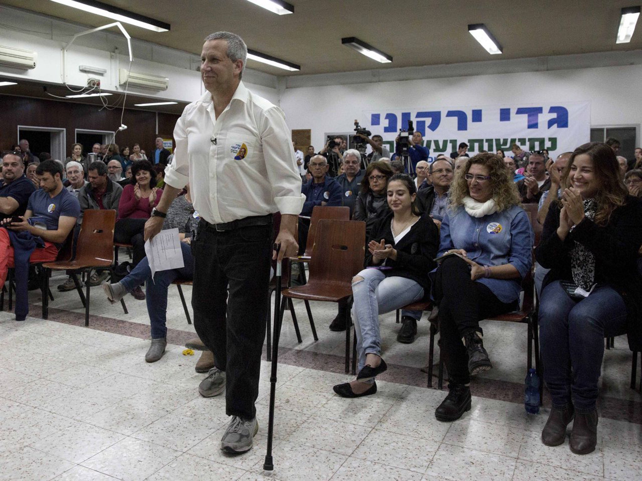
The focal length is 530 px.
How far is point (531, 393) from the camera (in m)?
2.285
